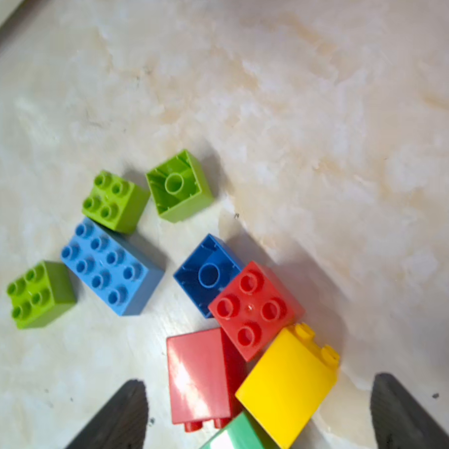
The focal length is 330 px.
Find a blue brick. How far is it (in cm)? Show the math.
Position in the image: (118, 272)
Endpoints: (73, 236), (148, 298)
Size in pixels = √((148 - 73)² + (298 - 236)²) = 97 px
True size ≈ 6.6 cm
Distance = focal length × true size / size in pixels = 330 × 6.6 / 97 = 22.5 cm
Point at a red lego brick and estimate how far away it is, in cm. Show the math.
Position in the image: (252, 309)
Endpoints: (226, 332), (281, 284)
Size in pixels = √((281 - 226)² + (332 - 284)²) = 73 px
True size ≈ 3.5 cm
Distance = focal length × true size / size in pixels = 330 × 3.5 / 73 = 15.8 cm
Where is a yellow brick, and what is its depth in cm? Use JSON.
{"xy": [292, 378], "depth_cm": 15.3}
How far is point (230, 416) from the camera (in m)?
0.16
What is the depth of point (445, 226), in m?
0.18
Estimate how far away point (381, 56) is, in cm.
21.5
